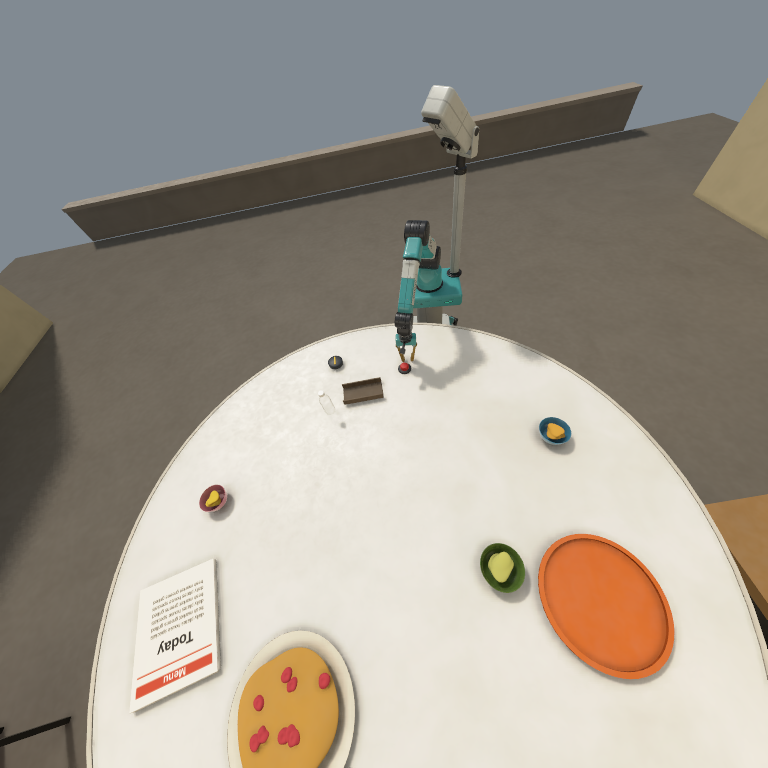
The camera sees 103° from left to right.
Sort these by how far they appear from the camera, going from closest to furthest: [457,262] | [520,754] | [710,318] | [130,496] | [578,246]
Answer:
[520,754] < [457,262] < [130,496] < [710,318] < [578,246]

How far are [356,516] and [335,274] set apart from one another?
2.881 m

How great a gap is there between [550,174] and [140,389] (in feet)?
18.031

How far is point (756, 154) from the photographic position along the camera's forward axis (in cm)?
278.7

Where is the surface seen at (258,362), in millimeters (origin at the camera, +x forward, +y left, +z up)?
(2793, 1159, 199)

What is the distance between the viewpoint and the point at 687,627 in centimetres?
88.8

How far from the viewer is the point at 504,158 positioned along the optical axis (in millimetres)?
4552

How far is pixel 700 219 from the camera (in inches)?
122.80

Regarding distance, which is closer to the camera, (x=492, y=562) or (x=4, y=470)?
(x=492, y=562)

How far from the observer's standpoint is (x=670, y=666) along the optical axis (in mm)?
848

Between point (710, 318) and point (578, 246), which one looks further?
point (578, 246)

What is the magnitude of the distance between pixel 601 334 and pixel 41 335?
19.050 ft

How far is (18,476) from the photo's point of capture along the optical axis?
95.40 inches

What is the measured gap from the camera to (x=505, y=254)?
10.564 ft

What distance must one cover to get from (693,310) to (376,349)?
8.919ft

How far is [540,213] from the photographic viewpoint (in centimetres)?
357.7

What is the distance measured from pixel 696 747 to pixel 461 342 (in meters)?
1.477

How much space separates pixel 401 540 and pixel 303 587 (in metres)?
0.382

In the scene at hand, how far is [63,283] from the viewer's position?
13.654 ft

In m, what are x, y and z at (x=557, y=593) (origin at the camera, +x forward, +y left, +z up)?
(0.957, -0.549, -0.663)

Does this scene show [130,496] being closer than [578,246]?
Yes

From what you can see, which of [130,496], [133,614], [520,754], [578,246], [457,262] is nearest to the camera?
[520,754]

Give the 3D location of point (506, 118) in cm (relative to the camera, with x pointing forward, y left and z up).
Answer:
(423.2, -171.5, 371.6)
